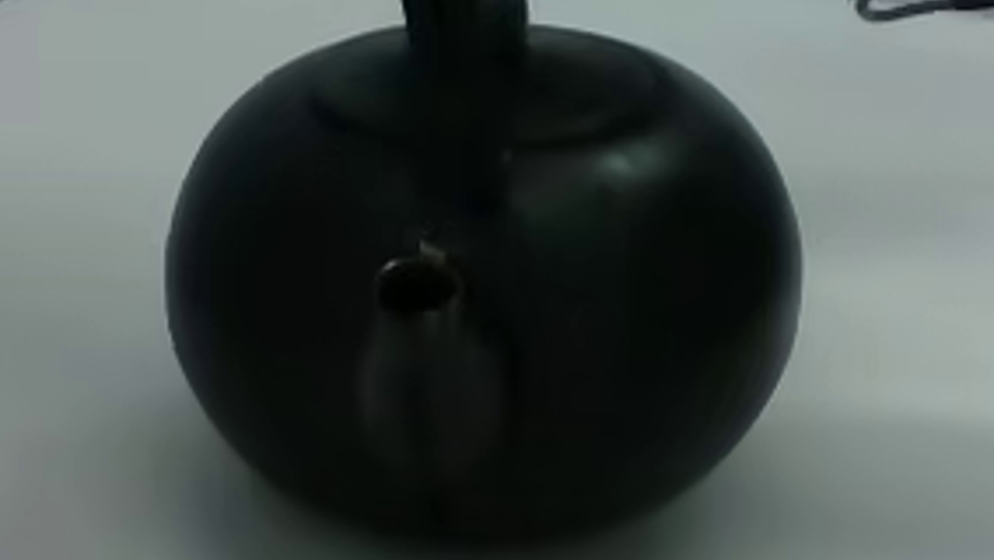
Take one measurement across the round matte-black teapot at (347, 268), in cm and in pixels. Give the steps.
Actual span ≈ 11.3 cm
Opposite edges: (197, 393), (621, 43)
Span in pixels = √((621 − 197)² + (393 − 43)²) = 550 px
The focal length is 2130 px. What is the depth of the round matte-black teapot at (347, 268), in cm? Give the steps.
Depth = focal length × actual span / span in pixels = 2130 × 11.3 / 550 = 43.8 cm
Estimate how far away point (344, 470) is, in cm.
42.5
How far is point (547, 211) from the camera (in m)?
0.403
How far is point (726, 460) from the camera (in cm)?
49.3
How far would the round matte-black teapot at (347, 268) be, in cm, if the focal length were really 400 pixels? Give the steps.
Depth = focal length × actual span / span in pixels = 400 × 11.3 / 550 = 8.2 cm
